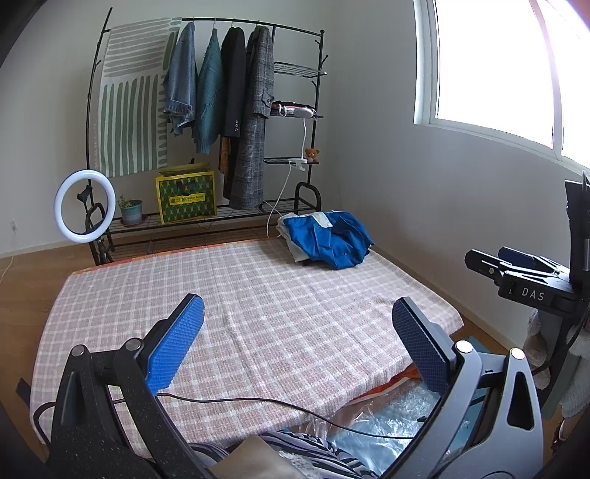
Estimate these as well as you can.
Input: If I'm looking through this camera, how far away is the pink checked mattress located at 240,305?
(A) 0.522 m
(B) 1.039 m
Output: A
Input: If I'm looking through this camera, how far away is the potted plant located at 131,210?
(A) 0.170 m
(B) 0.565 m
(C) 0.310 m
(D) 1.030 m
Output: D
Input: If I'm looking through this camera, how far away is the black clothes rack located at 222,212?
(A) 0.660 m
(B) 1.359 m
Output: B
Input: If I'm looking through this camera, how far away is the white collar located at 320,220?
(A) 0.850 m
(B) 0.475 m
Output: A
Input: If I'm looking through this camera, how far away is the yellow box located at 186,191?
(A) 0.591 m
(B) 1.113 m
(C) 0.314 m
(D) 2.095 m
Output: B
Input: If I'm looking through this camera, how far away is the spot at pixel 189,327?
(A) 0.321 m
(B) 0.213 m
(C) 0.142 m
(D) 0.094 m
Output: D
